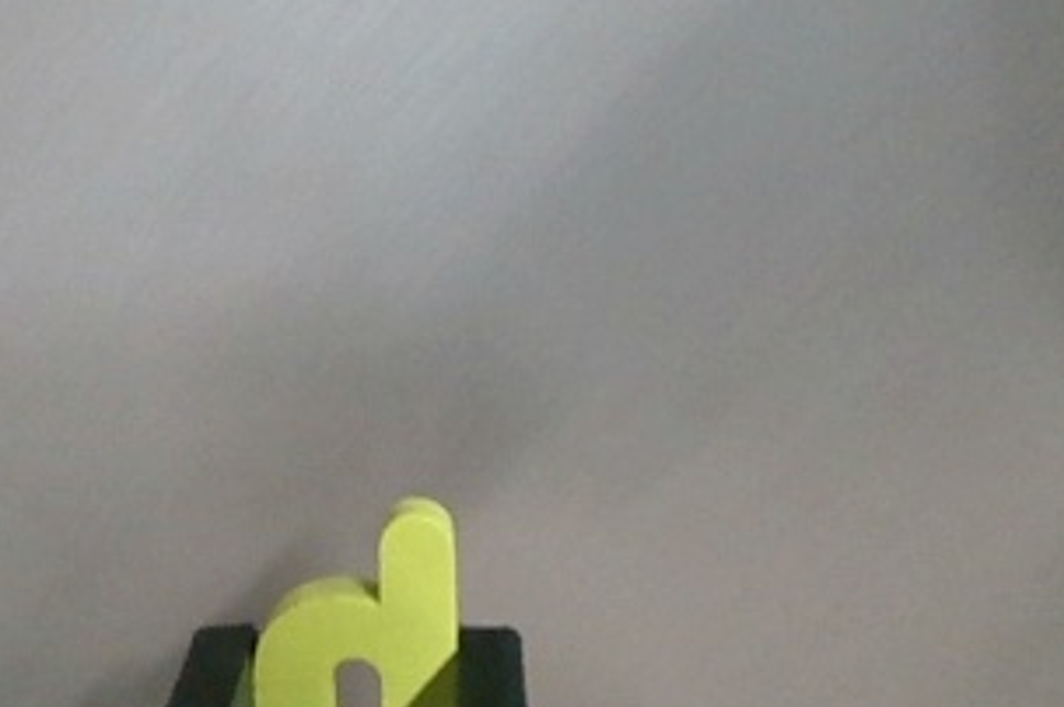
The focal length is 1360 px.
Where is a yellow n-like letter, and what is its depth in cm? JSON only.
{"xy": [393, 624], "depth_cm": 15.6}
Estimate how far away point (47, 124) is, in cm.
20.5
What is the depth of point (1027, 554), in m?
0.231
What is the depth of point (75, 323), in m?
0.205
